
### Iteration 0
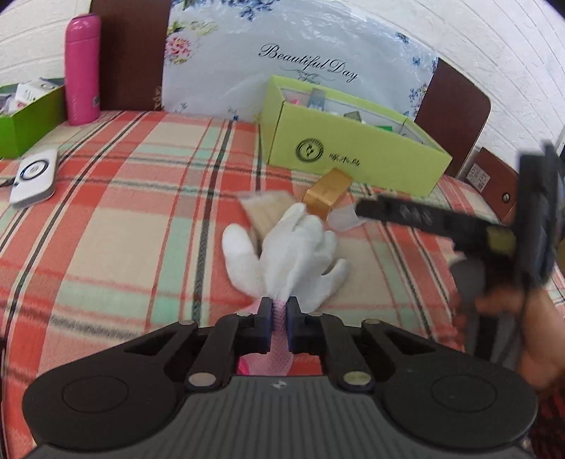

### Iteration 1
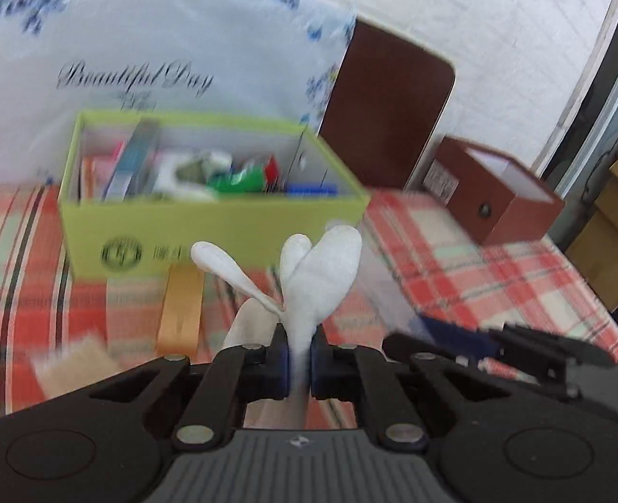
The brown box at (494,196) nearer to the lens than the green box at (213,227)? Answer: no
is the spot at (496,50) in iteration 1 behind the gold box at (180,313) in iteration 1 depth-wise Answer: yes
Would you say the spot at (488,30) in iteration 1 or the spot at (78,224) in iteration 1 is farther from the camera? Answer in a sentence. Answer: Depth comparison of the spot at (488,30) in iteration 1 and the spot at (78,224) in iteration 1: the farther is the spot at (488,30) in iteration 1.
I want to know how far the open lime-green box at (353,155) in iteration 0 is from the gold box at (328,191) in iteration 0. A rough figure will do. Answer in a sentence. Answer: Going straight from the open lime-green box at (353,155) in iteration 0 to the gold box at (328,191) in iteration 0 covers 83 millimeters.
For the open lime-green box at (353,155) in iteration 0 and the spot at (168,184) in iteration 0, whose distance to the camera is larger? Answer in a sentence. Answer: Between the open lime-green box at (353,155) in iteration 0 and the spot at (168,184) in iteration 0, the object deeper in the scene is the open lime-green box at (353,155) in iteration 0.
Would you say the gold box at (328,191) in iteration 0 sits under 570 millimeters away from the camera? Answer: yes
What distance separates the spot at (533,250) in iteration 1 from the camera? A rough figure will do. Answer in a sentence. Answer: The distance from the camera to the spot at (533,250) in iteration 1 is 630 millimeters.
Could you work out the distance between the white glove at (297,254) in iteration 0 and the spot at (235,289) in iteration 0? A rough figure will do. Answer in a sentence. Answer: From the white glove at (297,254) in iteration 0 to the spot at (235,289) in iteration 0 it is 56 millimeters.
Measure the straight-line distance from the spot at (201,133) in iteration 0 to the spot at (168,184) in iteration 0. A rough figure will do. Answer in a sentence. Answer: The spot at (201,133) in iteration 0 and the spot at (168,184) in iteration 0 are 133 millimeters apart.
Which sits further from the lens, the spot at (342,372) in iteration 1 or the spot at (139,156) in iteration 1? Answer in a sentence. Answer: Given the spot at (139,156) in iteration 1 and the spot at (342,372) in iteration 1, the farther one from the lens is the spot at (139,156) in iteration 1.
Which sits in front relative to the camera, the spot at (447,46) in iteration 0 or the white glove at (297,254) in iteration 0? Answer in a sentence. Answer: Between the spot at (447,46) in iteration 0 and the white glove at (297,254) in iteration 0, the one closer to the camera is the white glove at (297,254) in iteration 0.
